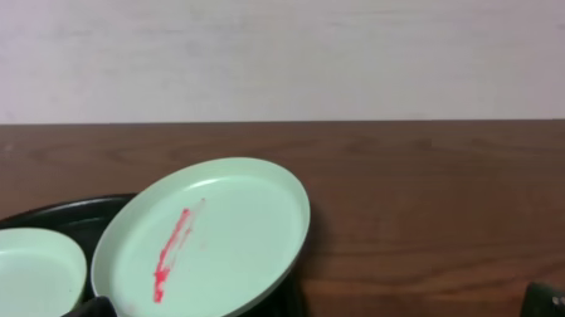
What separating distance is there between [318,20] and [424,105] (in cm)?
19.2

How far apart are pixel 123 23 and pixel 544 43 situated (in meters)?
0.569

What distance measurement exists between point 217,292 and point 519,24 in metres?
0.498

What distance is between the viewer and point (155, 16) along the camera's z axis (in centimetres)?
57.3

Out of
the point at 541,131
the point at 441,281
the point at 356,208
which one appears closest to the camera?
the point at 441,281

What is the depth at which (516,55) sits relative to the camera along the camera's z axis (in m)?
0.535

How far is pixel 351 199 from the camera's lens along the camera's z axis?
42.8cm

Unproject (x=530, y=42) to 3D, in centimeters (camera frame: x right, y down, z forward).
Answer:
(32.9, -15.5, 52.5)

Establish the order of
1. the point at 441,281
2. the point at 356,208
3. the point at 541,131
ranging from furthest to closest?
the point at 541,131 > the point at 356,208 > the point at 441,281

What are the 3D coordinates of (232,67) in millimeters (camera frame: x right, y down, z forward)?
(-70, -129, 591)

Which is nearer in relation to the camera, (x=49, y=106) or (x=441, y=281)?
(x=441, y=281)

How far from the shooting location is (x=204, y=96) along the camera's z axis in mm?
618

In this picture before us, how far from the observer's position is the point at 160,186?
40.1cm

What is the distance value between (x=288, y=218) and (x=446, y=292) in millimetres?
138

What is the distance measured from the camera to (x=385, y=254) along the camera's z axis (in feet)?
1.152

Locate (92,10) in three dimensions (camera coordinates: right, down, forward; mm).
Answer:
(-259, -202, 581)

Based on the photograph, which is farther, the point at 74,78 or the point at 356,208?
the point at 74,78

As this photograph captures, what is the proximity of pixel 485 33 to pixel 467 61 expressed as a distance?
4.0cm

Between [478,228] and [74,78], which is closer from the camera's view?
[478,228]

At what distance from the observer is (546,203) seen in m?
0.397

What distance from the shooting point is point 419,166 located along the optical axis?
0.479 metres

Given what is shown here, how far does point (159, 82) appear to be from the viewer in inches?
24.28

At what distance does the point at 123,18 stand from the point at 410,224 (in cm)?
46.9
